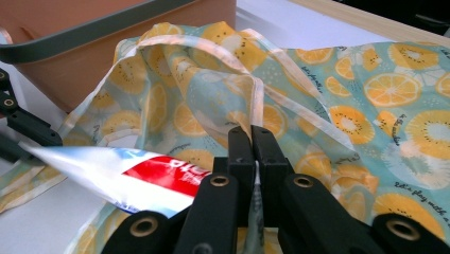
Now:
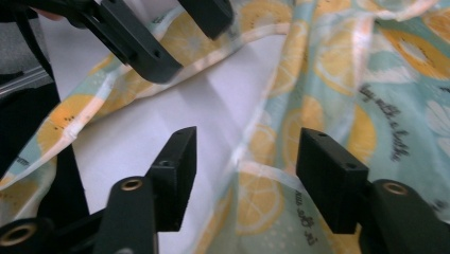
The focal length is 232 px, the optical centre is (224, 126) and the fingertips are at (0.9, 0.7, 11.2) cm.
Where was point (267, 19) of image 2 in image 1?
[124, 126]
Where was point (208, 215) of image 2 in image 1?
out of view
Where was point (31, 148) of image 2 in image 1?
out of view
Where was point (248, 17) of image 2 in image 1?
[108, 126]
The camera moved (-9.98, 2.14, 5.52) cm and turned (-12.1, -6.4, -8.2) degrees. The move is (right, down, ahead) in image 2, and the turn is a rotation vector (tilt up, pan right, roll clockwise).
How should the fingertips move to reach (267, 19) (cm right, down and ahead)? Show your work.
In image 1: (124, 126)
Lens distortion: small
With the camera's turn undone = (124, 126) rotated by (12.1, 6.4, 8.2) degrees = (156, 65)
Shift in x = 156 − 267 = -111 px
Pixels from centre = 156 − 224 = -68 px
Depth = (focal length × move right − pixels from centre × move ahead) / shift = (232 × (-9.98) − (-68) × 5.52) / (-111) = (-2315.36 − (-375.36)) / (-111) = -1940 / (-111) = 17.5 cm
Right of the camera = (x − centre x) × depth / focal length = (267 − 224) × 17.5 / 232 = 3.2 cm
Down from the camera = (y − centre y) × depth / focal length = (19 − 126) × 17.5 / 232 = -8.1 cm
From the fingertips = (right, down, depth) − fingertips = (3.2, -8.1, 17.5) − (0.9, 0.7, 11.2) = (2.3, -8.8, 6.3) cm
Between the fingers? no
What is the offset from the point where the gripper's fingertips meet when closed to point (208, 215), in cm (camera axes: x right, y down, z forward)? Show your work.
In image 1: out of view, so can't triangulate
Depth ≈ 12.4 cm
Right of the camera = (x − centre x) × depth / focal length = (208 − 224) × 12.4 / 232 = -0.9 cm
Down from the camera = (y − centre y) × depth / focal length = (215 − 126) × 12.4 / 232 = 4.8 cm
From the fingertips = (right, down, depth) − fingertips = (-0.9, 4.8, 12.4) − (0.9, 0.7, 11.2) = (-1.8, 4.1, 1.2) cm
Between the fingers? no
